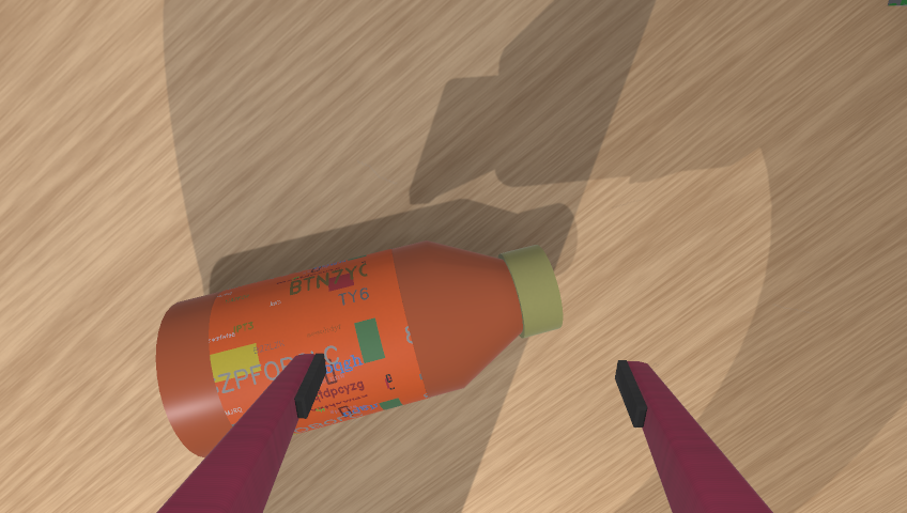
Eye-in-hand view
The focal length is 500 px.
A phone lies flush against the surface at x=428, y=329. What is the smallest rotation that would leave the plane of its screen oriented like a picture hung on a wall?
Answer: 66°.
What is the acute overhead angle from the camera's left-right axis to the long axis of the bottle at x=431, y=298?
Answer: 11°.
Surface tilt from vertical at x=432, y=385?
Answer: 68°.
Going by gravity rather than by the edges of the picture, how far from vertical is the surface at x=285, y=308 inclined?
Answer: 27°.
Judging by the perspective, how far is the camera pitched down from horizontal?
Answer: 64°.
